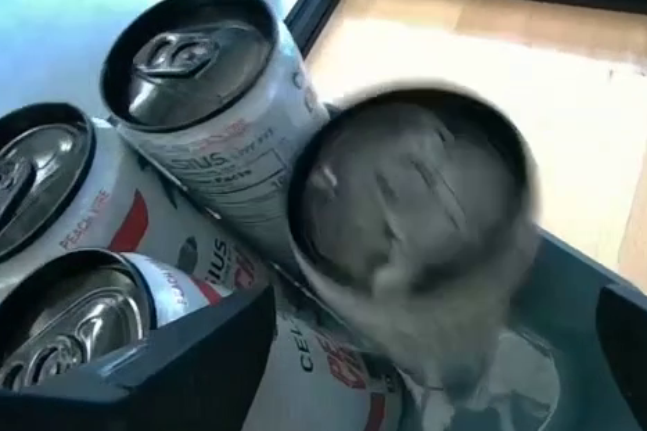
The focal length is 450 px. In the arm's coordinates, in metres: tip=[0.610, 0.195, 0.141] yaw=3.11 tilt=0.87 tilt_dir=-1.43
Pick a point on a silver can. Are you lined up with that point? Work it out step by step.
Silver can: at (410, 239)
Spot straight below the gripper: (422, 307)
Error right in the picture ≈ 0.000 m
Error up in the picture ≈ 0.011 m
Picture right, in the arm's axes = (cos(yaw), sin(yaw)) = (cos(3.11), sin(3.11)) = (-1.000, 0.032)
Picture up, in the arm's axes = (-sin(yaw), cos(yaw)) = (-0.032, -1.000)
Move = error right · picture right + error up · picture up = 0.000 · (-1.000, 0.032) + 0.011 · (-0.032, -1.000) = (0.000, -0.011) m
New position = tip + move = (0.610, 0.195) + (0.000, -0.011) = (0.610, 0.184) m
Distance to move = √(0.000² + (-0.011)²) = 0.011 m
Lined up (within 0.02 m)? 0.011 < 0.02, so yes
